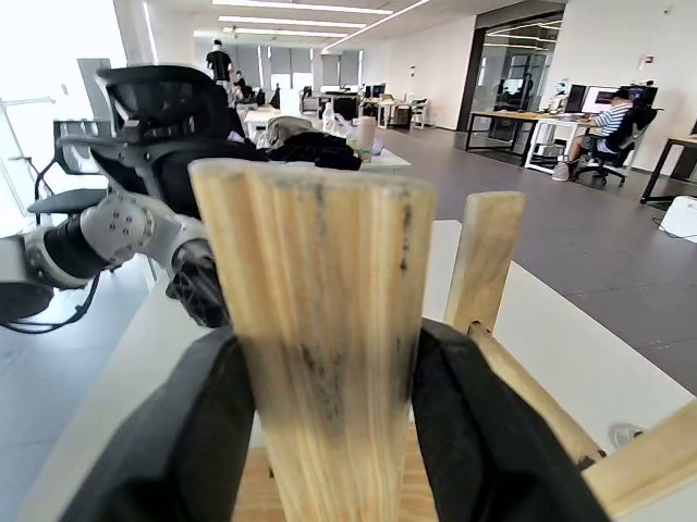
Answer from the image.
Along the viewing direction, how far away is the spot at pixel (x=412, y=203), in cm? 6.4
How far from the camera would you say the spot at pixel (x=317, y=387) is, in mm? 79
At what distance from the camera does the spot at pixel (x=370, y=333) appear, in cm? 7.3
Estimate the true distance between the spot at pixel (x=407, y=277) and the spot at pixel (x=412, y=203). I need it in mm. 15
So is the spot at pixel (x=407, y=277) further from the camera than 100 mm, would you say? no
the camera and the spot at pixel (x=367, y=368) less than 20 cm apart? yes
